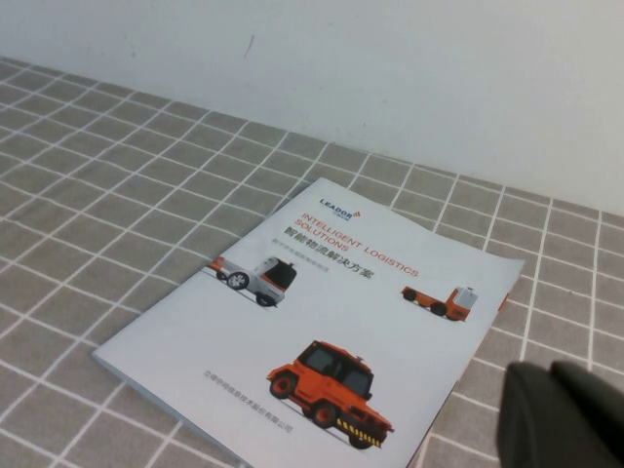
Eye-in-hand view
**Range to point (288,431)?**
381 mm

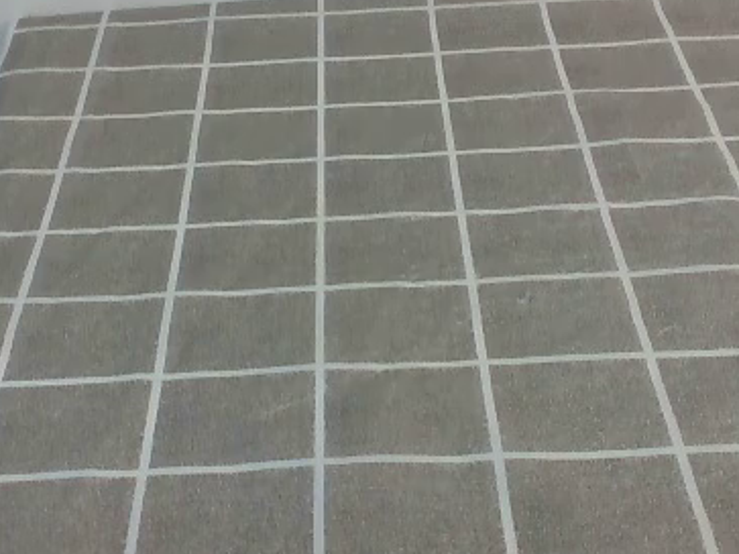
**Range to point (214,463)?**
348 mm

